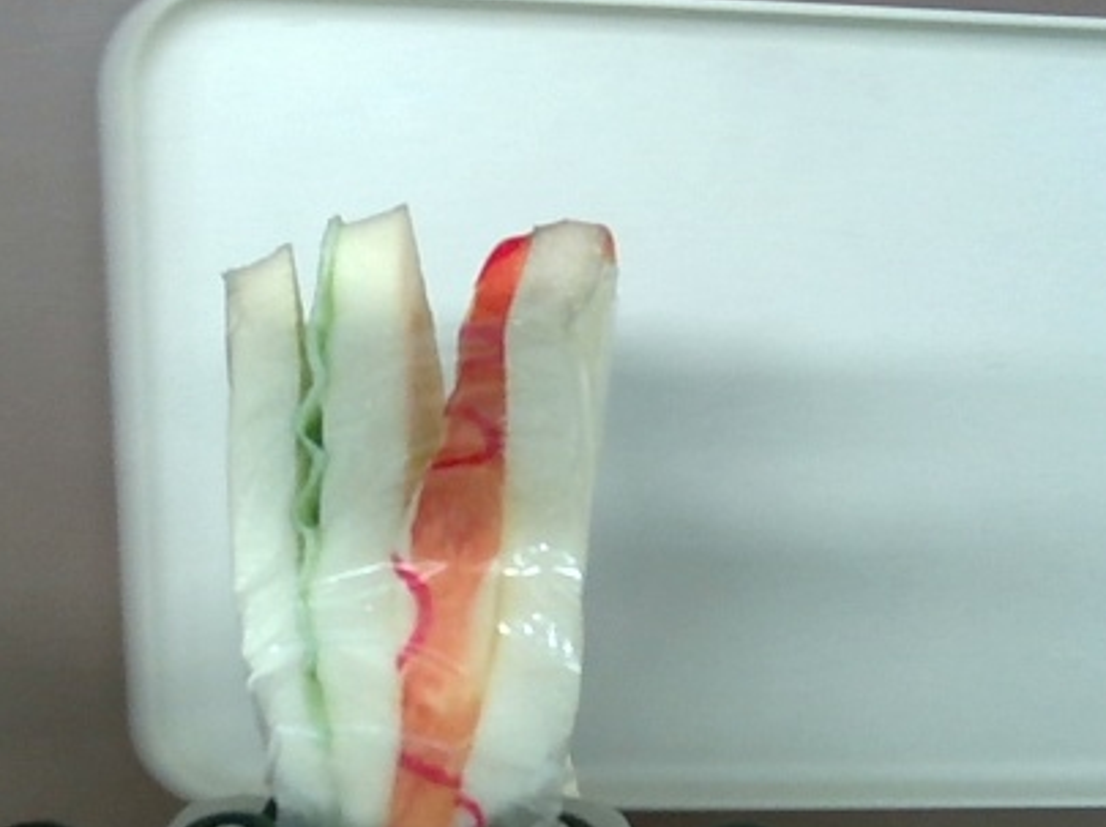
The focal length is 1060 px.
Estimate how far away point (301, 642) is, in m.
0.116
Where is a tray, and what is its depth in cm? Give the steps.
Pixel: (973, 277)
Endpoints: (710, 805), (730, 0)
Size in the image = √((730 − 710)² + (805 − 0)²) = 805 px
Physical size ≈ 27.0 cm
Depth = focal length × physical size / size in the image = 1060 × 27.0 / 805 = 35.6 cm
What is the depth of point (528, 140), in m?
0.324
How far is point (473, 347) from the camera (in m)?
0.126
